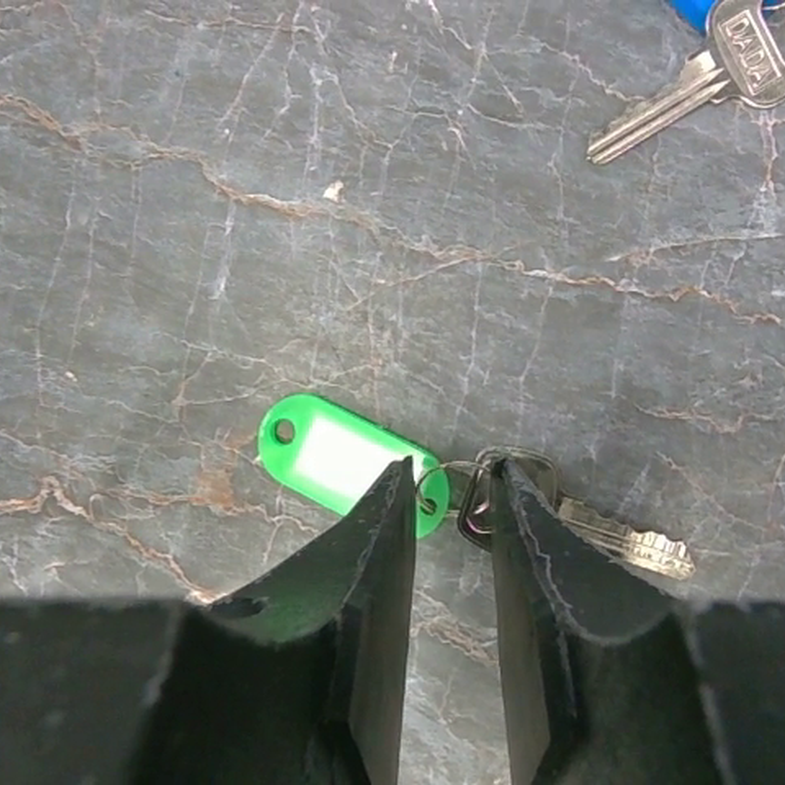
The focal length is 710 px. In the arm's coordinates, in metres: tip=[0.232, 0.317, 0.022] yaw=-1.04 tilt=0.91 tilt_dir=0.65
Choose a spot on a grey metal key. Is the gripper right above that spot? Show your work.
Grey metal key: pixel (740, 69)
Spot straight below the gripper: (461, 468)
Error right in the picture ≈ 0.060 m
Error up in the picture ≈ 0.085 m
Picture right, in the arm's axes = (cos(yaw), sin(yaw)) = (cos(-1.04), sin(-1.04)) = (0.506, -0.862)
Picture up, in the arm's axes = (-sin(yaw), cos(yaw)) = (0.862, 0.506)
Move = error right × picture right + error up × picture up = 0.060 × (0.506, -0.862) + 0.085 × (0.862, 0.506) = (0.104, -0.009) m
New position = tip + move = (0.232, 0.317) + (0.104, -0.009) = (0.336, 0.308) m
Distance to move = √(0.104² + (-0.009)²) = 0.104 m
Lined up (within 0.02 m)? 0.104 ≥ 0.02, so no
